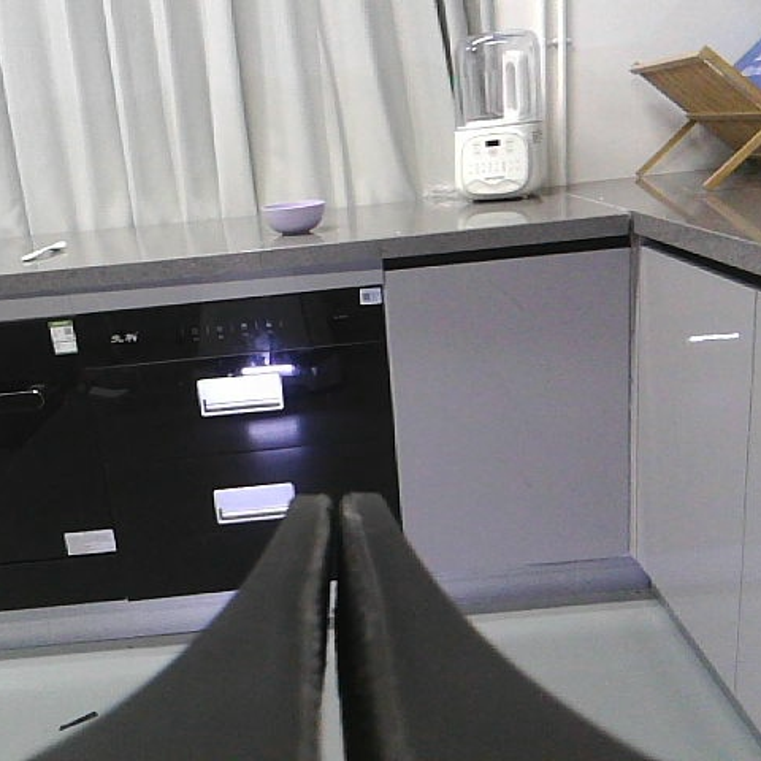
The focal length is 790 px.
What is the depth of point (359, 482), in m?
1.55
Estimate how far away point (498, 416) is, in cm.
151.4
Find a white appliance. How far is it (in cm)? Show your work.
Position in the image: (514, 149)
Opposite edges: (500, 32), (500, 197)
Apparent size = 197 − 32 = 165 px
Physical size ≈ 34.8 cm
Distance from the camera = focal length × physical size / apparent size = 790 × 34.8 / 165 = 166.6 cm
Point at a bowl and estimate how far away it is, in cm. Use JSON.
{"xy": [292, 217], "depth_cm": 158.6}
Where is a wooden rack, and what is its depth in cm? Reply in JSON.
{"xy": [717, 99], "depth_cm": 156.0}
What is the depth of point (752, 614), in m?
1.12
